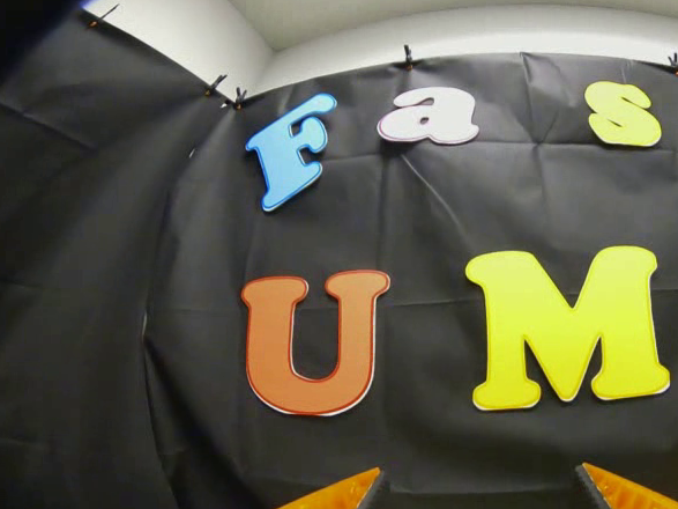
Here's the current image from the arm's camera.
what depth is the spot at (370, 311) at
A rough figure will do.
644 millimeters
quick check: the spot at (552, 208) or the spot at (627, 403) closer to cam?
the spot at (627, 403)
What is the range offset of the spot at (543, 197) behind the spot at (434, 413)? A rough figure will do.
103 millimeters
Depth estimate for the spot at (183, 408), please. A rough figure will do.
709 millimeters
I'd like to know the distance between the spot at (183, 408) and the spot at (291, 312). A rough figure will do.
357 millimeters
Please compute the straight-line distance between the spot at (370, 311) and the spot at (434, 413). A rough figure will do.
228 millimeters
